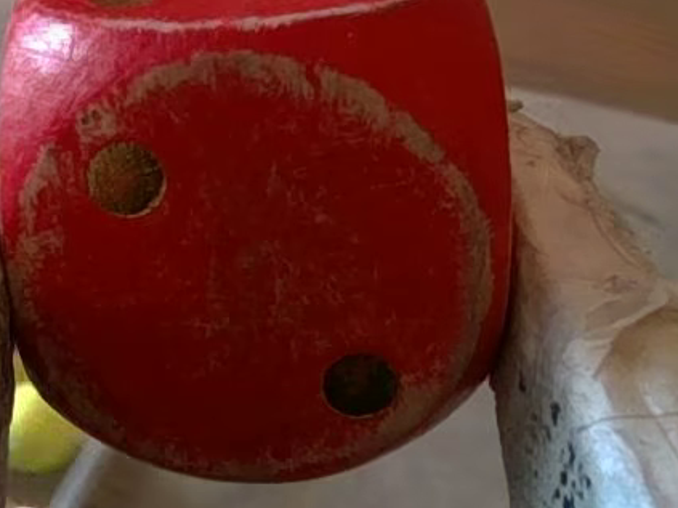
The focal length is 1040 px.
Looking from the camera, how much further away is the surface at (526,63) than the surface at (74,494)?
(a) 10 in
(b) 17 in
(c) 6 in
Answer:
(b)
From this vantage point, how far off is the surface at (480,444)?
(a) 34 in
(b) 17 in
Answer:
(a)
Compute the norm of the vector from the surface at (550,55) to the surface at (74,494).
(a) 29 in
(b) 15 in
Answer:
(a)
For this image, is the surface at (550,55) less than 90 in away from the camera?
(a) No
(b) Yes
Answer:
(b)
